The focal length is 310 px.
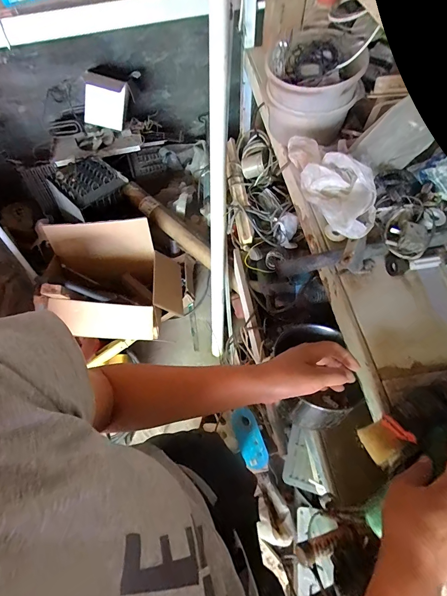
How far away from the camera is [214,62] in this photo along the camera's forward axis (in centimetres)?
77.4

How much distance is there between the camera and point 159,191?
5.223ft

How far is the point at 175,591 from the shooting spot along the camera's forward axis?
213mm

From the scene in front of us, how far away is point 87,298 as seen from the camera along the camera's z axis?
3.606 feet

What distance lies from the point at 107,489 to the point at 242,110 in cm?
111.3

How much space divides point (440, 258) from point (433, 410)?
24.7cm

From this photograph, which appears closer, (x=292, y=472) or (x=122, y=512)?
(x=122, y=512)

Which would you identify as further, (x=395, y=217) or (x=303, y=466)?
(x=303, y=466)

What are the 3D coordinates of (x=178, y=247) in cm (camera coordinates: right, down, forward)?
(-21.0, -23.8, 144.8)

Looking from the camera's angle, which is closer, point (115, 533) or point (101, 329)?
point (115, 533)

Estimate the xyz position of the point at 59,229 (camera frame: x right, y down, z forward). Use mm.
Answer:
(-675, -286, 1252)

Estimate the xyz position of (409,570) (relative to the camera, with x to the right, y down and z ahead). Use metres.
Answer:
(0.161, 0.236, 0.296)

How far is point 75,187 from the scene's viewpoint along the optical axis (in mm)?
1195

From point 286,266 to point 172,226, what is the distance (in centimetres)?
97.5

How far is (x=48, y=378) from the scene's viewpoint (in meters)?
0.207

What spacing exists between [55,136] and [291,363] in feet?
5.407

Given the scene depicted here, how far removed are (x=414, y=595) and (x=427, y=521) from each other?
62 millimetres

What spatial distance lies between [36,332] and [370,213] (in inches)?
20.23

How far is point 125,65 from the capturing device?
1.419m

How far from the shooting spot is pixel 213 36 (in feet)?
2.460

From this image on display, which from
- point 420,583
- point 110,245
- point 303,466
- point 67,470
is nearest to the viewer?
point 67,470

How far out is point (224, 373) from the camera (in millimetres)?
395

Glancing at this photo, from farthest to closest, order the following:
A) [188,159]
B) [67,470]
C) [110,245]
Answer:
[188,159]
[110,245]
[67,470]
